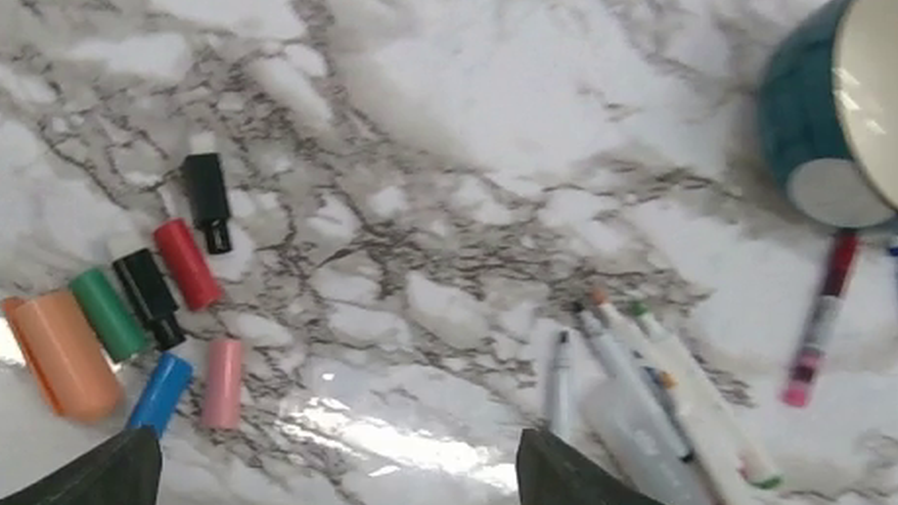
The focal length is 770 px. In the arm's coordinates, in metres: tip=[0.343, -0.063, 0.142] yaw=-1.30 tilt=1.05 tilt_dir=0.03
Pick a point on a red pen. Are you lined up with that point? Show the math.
Red pen: at (820, 327)
Going straight down, the gripper lands at: (211, 449)
Offset right in the picture ≈ 0.294 m
Offset up in the picture ≈ 0.058 m
Picture right, in the arm's axes = (cos(yaw), sin(yaw)) = (cos(-1.30), sin(-1.30)) = (0.267, -0.964)
Picture up, in the arm's axes = (-sin(yaw), cos(yaw)) = (0.964, 0.267)
Move = offset right × picture right + offset up × picture up = 0.294 × (0.267, -0.964) + 0.058 × (0.964, 0.267) = (0.134, -0.268) m
Target = tip + move = (0.343, -0.063) + (0.134, -0.268) = (0.477, -0.331) m
Distance to move = √(0.134² + (-0.268)²) = 0.300 m
Lined up (within 0.02 m)? 0.300 ≥ 0.02, so no
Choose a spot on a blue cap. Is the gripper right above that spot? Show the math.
Blue cap: at (173, 376)
Going straight down, the gripper lands at: (211, 449)
Offset right in the picture ≈ -0.015 m
Offset up in the picture ≈ 0.024 m
Picture right, in the arm's axes = (cos(yaw), sin(yaw)) = (cos(-1.30), sin(-1.30)) = (0.267, -0.964)
Picture up, in the arm's axes = (-sin(yaw), cos(yaw)) = (0.964, 0.267)
Move = offset right × picture right + offset up × picture up = -0.015 × (0.267, -0.964) + 0.024 × (0.964, 0.267) = (0.019, 0.021) m
Target = tip + move = (0.343, -0.063) + (0.019, 0.021) = (0.362, -0.042) m
Distance to move = √(0.019² + 0.021²) = 0.028 m
Lined up (within 0.02 m)? 0.028 ≥ 0.02, so no
